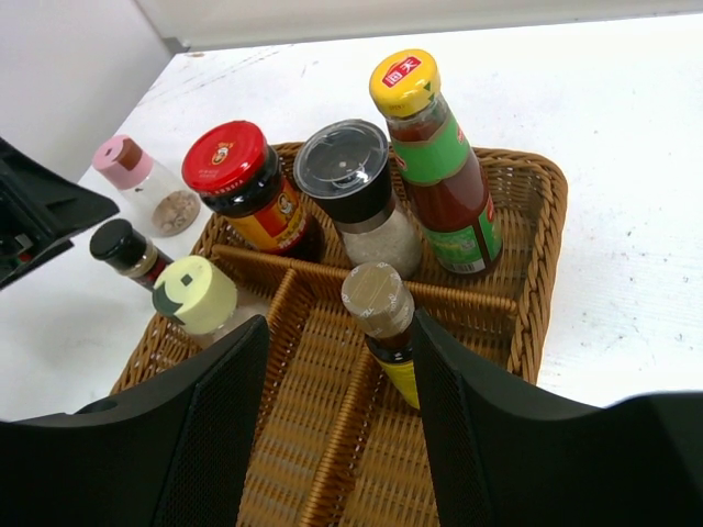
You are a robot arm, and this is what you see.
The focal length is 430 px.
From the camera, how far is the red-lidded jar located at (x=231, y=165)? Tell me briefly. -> Close to 11.7 in.
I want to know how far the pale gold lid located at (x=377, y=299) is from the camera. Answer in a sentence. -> It's roughly 7.5 in from the lens.
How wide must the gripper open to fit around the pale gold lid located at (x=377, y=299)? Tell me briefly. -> About 1.0 in across.
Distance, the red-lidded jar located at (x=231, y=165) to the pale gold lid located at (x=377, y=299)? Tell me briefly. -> Roughly 6.6 in in a straight line.
